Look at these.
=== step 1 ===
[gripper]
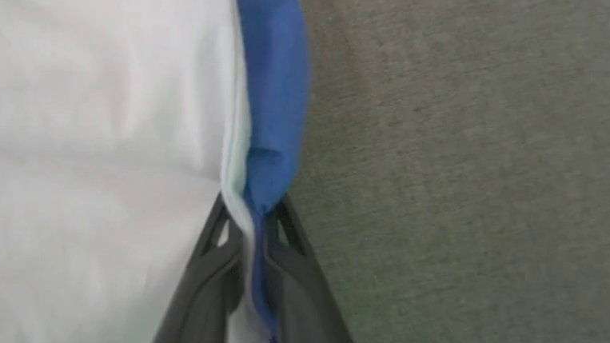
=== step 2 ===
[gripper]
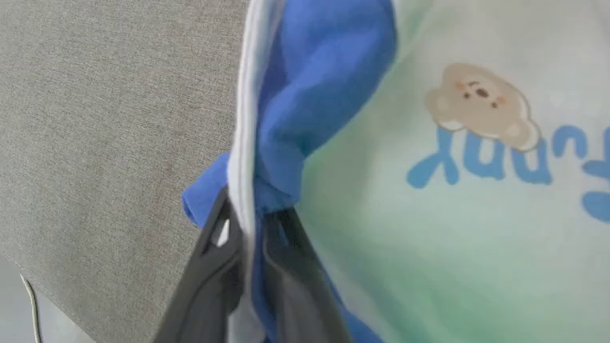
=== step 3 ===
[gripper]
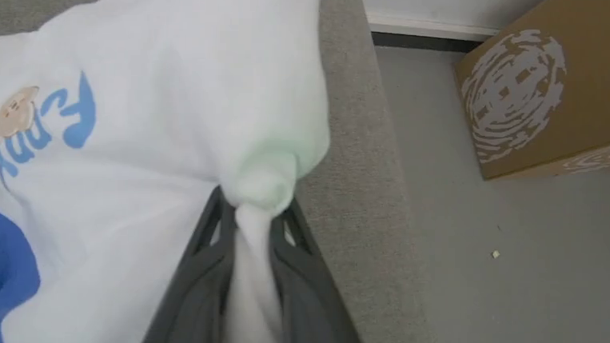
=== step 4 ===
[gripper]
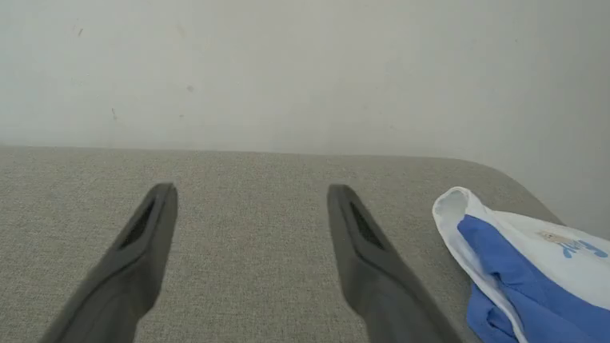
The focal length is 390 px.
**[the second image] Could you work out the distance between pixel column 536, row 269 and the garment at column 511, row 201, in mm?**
approx. 23 mm

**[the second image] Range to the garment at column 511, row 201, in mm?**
approx. 142 mm

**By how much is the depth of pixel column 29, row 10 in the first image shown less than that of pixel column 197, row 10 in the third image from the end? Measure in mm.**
103 mm

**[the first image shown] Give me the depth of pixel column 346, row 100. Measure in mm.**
approx. 129 mm

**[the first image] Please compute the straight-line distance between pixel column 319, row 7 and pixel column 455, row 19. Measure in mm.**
approx. 50 mm

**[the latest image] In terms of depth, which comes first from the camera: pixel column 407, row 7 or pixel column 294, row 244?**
pixel column 294, row 244

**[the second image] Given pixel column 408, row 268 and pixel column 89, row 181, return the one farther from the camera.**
pixel column 89, row 181

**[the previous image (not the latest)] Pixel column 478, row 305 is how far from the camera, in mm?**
approx. 692 mm

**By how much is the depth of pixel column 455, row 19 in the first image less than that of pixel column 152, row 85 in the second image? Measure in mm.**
96 mm

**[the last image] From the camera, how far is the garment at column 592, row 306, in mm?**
approx. 281 mm

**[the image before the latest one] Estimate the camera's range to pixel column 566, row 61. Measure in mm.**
approx. 613 mm

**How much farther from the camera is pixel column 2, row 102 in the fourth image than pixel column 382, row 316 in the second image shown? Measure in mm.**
403 mm

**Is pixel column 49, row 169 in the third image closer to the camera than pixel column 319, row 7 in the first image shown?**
yes

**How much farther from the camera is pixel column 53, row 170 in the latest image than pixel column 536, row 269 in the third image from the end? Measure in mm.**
257 mm

